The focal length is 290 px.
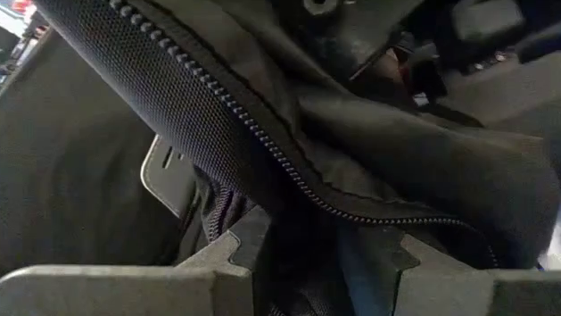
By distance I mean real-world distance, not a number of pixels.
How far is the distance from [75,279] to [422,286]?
54mm

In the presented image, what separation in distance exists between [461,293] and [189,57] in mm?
64

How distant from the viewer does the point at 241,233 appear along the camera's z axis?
0.238ft

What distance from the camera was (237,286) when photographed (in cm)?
4.5

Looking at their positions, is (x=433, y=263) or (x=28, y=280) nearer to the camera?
(x=28, y=280)

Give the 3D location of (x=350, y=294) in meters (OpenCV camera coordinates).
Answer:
(0.021, 0.041, 0.087)

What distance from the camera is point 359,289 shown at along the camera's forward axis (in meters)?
0.079

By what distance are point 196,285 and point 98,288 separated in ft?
0.039

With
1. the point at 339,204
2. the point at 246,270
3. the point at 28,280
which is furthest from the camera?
the point at 339,204

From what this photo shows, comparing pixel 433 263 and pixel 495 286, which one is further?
pixel 433 263

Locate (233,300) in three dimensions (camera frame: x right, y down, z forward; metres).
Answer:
(-0.007, 0.021, 0.042)

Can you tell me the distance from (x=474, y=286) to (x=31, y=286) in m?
0.057

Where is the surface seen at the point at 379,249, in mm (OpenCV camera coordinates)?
(23, 22, 68)

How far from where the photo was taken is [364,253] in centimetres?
7.6

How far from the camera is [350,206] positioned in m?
0.080

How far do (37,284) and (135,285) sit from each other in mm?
12

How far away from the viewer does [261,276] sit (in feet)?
0.219

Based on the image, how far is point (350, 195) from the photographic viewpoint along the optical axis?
0.081 metres

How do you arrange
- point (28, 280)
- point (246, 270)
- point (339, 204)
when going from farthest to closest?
point (339, 204) > point (246, 270) > point (28, 280)

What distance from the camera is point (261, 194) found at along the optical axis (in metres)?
0.083

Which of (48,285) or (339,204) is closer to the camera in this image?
(48,285)

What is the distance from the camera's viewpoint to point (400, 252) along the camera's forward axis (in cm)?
6.5

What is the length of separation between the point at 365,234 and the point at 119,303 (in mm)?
59
